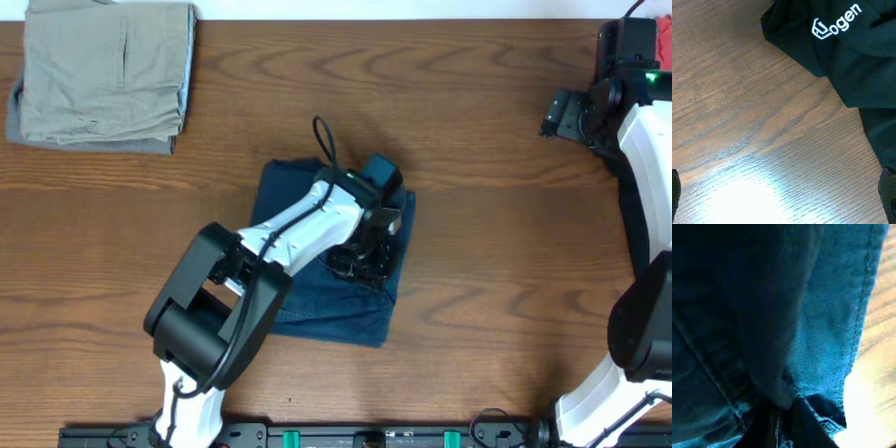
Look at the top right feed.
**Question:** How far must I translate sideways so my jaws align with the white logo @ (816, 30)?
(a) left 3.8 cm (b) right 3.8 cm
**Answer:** b

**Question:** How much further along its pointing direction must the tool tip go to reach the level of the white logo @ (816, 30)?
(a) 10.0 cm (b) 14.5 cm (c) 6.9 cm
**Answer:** b

